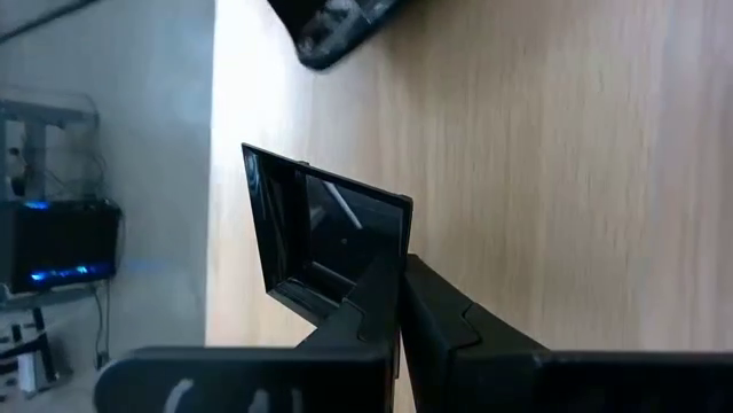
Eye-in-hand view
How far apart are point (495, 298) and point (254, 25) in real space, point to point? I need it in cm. 16.6 centimeters
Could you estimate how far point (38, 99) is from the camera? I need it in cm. 271.0 centimeters
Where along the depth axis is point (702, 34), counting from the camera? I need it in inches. 3.7 inches
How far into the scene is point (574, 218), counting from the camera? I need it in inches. 4.3 inches
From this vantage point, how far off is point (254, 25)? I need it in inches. 7.1 inches
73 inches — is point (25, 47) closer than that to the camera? No
